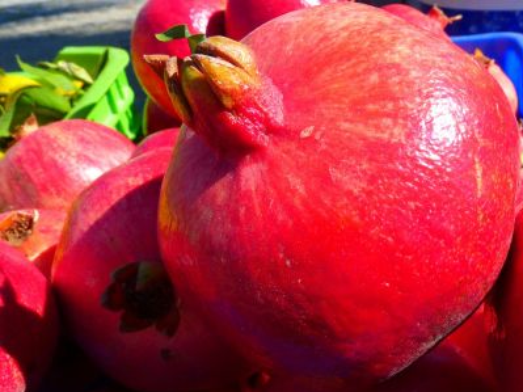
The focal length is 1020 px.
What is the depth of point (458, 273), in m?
0.341
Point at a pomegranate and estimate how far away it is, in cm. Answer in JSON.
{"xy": [134, 289], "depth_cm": 38.9}
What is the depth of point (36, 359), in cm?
39.7
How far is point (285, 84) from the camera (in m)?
0.346
